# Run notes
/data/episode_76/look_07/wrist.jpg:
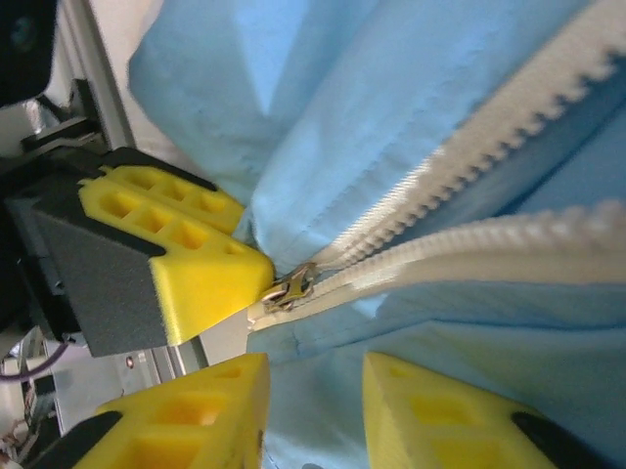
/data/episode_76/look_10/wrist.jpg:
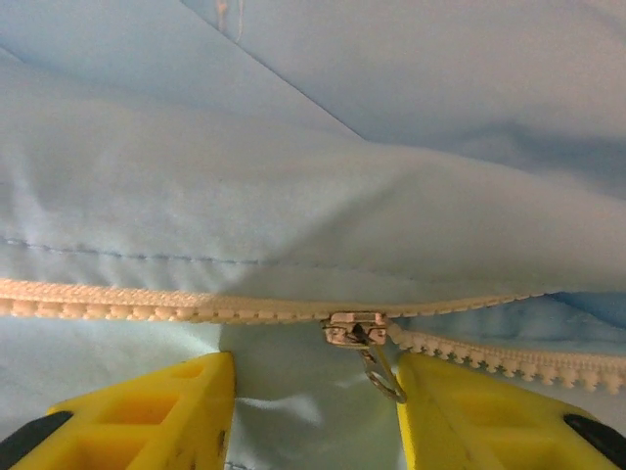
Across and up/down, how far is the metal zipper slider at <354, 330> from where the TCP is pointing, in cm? 0.8 right, 1.8 up
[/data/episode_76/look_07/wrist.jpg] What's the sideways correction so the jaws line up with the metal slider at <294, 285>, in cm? 0.7 left
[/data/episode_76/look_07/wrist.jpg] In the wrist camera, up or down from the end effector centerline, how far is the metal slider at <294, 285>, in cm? 0.3 up
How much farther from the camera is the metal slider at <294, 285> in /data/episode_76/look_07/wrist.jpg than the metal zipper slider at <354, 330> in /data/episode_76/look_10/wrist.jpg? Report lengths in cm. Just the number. 4.1
